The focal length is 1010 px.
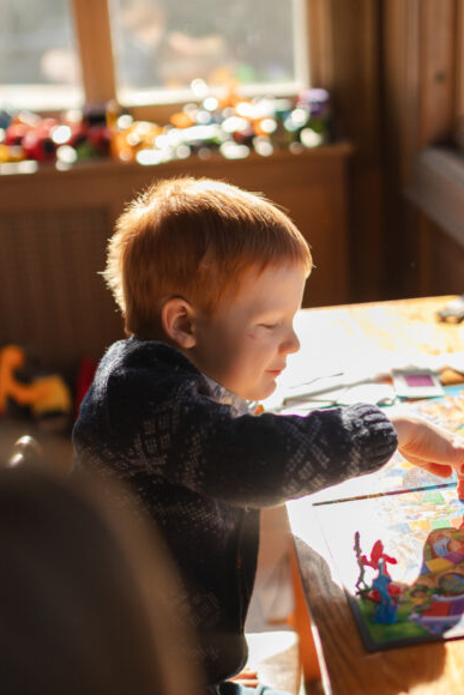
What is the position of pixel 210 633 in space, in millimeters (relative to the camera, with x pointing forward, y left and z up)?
(1077, 24, -311)

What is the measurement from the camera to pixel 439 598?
89 cm

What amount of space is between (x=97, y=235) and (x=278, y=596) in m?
1.25

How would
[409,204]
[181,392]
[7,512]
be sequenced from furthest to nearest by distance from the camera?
[409,204] → [181,392] → [7,512]

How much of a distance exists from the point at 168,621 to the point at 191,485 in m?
0.16

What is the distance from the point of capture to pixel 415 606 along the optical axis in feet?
2.90

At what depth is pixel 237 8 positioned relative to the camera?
301 cm

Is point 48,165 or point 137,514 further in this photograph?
point 48,165

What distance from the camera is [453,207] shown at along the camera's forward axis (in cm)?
236

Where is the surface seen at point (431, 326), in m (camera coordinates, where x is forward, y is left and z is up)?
(1.64, -0.33, 0.03)

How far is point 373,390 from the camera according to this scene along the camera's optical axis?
1.39 meters

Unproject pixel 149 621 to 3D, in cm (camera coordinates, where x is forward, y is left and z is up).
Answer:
(41, 3, -11)

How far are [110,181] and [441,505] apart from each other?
1949mm

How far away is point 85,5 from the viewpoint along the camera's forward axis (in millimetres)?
2911

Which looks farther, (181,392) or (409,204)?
(409,204)

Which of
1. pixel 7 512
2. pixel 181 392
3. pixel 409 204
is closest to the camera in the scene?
pixel 7 512

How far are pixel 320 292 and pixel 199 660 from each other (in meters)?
2.05

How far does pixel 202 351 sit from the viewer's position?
1.13m

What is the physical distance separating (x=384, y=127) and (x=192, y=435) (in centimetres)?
222

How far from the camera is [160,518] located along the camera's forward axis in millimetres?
1072

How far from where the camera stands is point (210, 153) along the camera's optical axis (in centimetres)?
282

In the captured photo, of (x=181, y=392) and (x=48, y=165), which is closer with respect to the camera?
(x=181, y=392)

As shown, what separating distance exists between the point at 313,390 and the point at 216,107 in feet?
5.63
